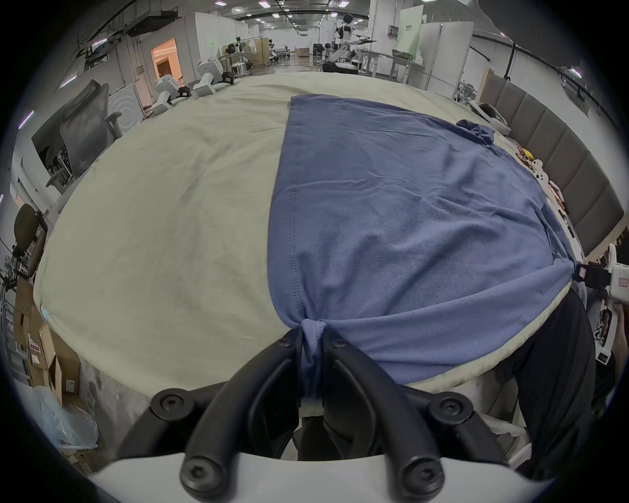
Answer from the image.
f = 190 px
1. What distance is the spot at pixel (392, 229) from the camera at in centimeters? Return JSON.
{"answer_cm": 14.6}
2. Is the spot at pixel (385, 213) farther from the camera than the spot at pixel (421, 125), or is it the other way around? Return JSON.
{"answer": "spot at pixel (421, 125)"}
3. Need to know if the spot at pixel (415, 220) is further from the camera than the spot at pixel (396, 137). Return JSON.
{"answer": false}
